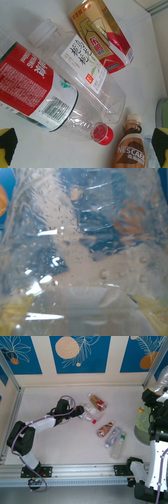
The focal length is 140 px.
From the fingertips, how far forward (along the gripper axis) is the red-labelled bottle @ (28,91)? Something like 47 millimeters.
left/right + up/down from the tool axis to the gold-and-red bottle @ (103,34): Jog 37 millimeters right and 45 millimeters up.
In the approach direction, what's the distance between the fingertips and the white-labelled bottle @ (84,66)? That'd be 120 millimeters.
